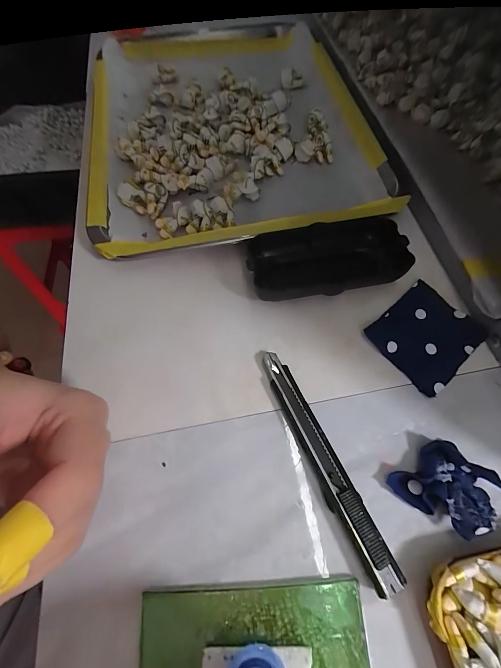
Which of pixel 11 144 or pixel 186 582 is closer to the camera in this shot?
pixel 186 582

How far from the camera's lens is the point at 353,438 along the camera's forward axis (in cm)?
17.9

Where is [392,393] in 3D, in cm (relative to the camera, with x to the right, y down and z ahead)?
(9.2, 3.8, 19.1)

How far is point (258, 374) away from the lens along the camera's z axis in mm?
197

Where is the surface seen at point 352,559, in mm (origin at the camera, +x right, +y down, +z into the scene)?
(52, 116, 153)

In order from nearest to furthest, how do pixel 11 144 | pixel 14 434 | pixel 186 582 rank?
pixel 14 434 < pixel 186 582 < pixel 11 144

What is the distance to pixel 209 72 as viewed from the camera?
0.338m

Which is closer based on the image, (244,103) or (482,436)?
(482,436)

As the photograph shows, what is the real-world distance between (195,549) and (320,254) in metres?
0.209

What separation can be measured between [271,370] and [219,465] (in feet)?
0.214

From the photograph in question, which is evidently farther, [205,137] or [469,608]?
[205,137]

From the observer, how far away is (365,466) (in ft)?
0.566

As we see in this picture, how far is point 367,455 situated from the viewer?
0.175 meters

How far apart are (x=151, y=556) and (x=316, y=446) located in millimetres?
105

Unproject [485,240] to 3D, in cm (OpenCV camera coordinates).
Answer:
(18.5, -7.4, 23.3)

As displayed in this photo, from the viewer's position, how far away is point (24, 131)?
727mm

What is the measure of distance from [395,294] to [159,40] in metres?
0.411

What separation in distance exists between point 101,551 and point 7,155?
92.2 centimetres

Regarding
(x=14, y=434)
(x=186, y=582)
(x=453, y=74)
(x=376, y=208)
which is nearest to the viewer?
(x=14, y=434)

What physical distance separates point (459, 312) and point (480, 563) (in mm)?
148

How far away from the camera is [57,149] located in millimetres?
690

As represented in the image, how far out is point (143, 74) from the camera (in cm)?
35.0

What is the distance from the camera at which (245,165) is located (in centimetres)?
27.5
